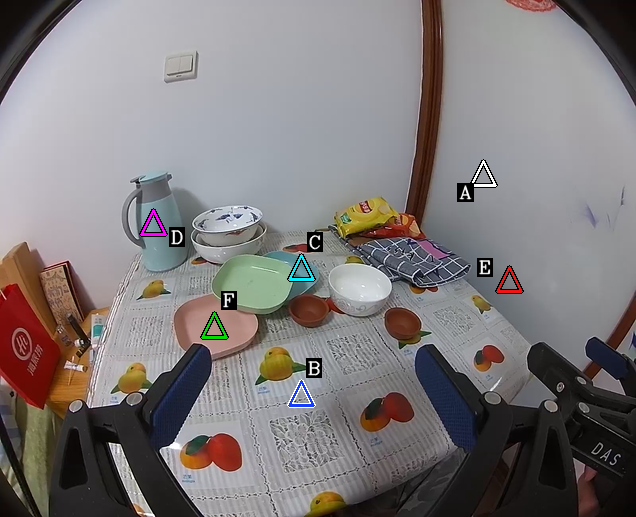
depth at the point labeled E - 54.3 cm
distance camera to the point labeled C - 54.7 cm
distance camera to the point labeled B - 31.9 cm
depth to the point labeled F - 40.2 cm
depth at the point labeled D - 46.6 cm
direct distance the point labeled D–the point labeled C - 36.9 cm
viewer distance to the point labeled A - 56.1 cm
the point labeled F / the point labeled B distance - 19.5 cm
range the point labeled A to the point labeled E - 32.4 cm
